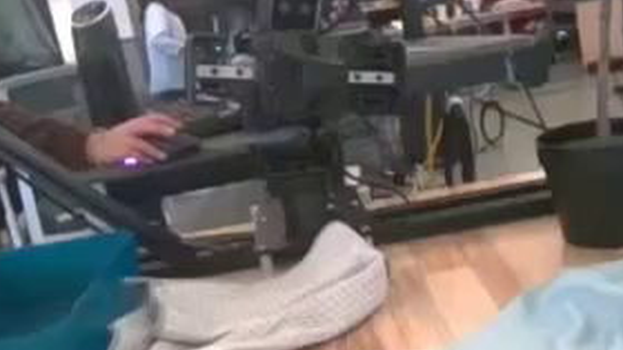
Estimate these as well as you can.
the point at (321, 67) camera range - 573 millimeters
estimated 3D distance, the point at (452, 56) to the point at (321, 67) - 624 millimeters
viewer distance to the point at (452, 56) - 1151 millimeters
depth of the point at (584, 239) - 652 millimeters
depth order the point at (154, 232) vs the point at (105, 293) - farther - the point at (154, 232)
